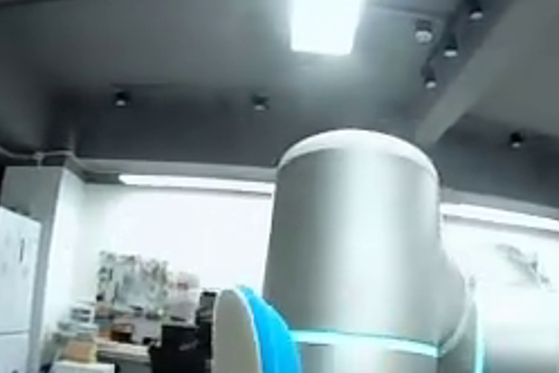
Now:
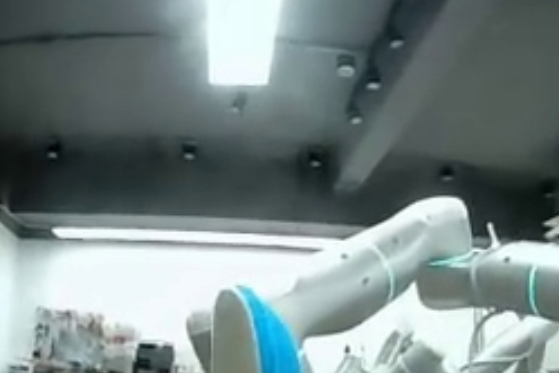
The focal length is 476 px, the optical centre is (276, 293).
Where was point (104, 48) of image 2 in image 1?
[176, 2]
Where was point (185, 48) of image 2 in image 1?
[259, 6]
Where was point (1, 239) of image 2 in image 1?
[66, 184]
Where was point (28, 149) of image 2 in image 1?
[95, 97]
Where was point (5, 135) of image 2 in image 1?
[72, 84]
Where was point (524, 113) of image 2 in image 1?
out of view
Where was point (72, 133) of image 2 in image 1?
[141, 83]
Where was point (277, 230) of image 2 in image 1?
hidden
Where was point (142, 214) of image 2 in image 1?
[211, 164]
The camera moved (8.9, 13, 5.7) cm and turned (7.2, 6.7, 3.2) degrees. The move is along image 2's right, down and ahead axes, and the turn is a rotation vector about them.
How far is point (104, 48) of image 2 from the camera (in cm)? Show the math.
In image 1: (176, 2)
Lens distortion: too large to triangulate
Depth ≈ 309.1 cm
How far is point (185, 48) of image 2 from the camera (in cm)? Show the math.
In image 1: (259, 6)
Lens distortion: too large to triangulate
Depth ≈ 317.0 cm
